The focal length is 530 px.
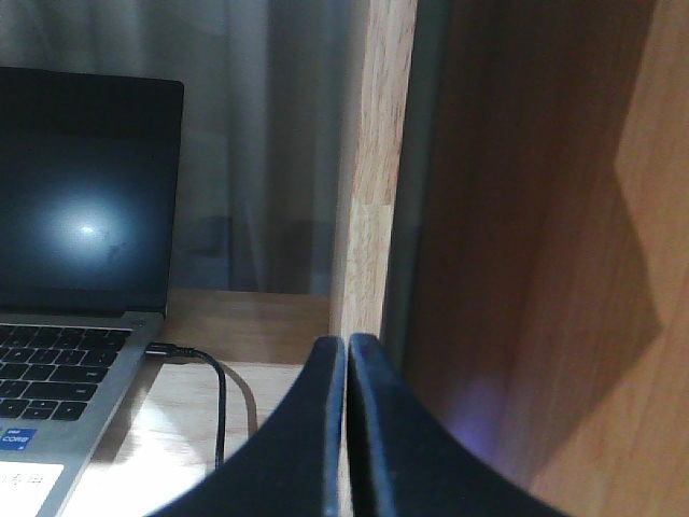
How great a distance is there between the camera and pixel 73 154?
0.48 meters

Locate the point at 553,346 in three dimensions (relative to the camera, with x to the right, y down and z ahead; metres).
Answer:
(0.145, 0.073, 0.373)

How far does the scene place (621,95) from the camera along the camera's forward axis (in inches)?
12.18

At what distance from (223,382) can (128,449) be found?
0.252 feet

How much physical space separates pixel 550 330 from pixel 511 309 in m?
0.06

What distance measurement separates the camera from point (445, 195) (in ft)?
2.00

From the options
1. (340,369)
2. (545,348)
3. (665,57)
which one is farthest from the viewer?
(545,348)

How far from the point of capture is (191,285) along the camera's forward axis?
2.091ft

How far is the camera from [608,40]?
0.32 metres

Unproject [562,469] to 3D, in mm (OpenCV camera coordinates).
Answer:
(146, 153, 362)

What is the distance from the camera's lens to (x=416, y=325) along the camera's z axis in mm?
705

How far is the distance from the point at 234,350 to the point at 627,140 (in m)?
0.34

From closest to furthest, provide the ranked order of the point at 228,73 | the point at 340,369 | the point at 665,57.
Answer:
the point at 340,369 < the point at 665,57 < the point at 228,73

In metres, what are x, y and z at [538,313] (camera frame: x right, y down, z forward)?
(0.141, 0.053, 0.391)

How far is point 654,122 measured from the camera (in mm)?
285

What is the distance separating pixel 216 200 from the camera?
0.63 metres

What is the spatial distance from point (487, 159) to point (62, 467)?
0.40 metres

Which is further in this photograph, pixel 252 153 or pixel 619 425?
pixel 252 153

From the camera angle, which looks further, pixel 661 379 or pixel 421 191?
pixel 421 191

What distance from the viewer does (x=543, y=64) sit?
0.40 meters

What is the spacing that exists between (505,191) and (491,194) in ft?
0.09

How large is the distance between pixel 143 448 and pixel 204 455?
1.57 inches

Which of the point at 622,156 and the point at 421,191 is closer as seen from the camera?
the point at 622,156
